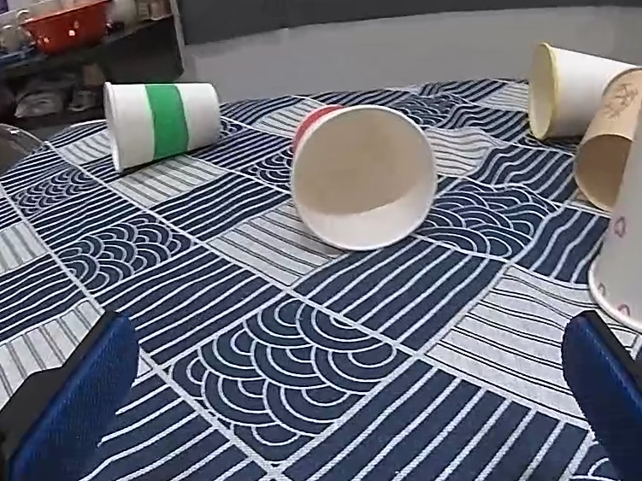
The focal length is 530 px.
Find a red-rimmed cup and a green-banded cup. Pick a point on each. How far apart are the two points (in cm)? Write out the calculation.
Red-rimmed cup: at (362, 176), depth ≈ 28.0 cm
Green-banded cup: at (161, 125), depth ≈ 39.9 cm
Difference across the image ≈ 15.9 cm
Depth difference = 39.9 - 28.0 = 11.9 cm
Straight-line distance = √(difference across the image² + depth difference²) = √(15.9² + 11.9²) = 19.9 cm
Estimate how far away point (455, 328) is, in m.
0.207
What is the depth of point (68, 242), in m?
0.307
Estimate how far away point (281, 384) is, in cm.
18.8
